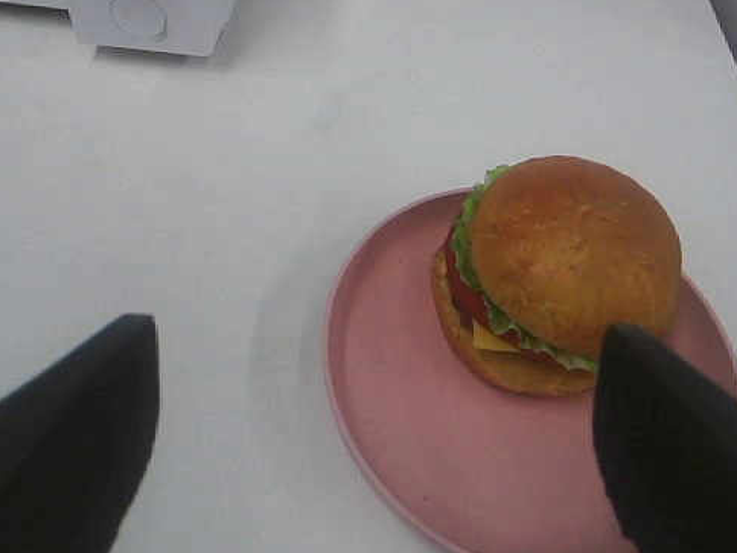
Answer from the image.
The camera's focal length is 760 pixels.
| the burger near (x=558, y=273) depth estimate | 326 millimetres |
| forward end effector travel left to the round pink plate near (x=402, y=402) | 201 millimetres |
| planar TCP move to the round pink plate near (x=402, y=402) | 12 millimetres to the right, then 160 millimetres down |
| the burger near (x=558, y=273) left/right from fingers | 77 millimetres to the right |
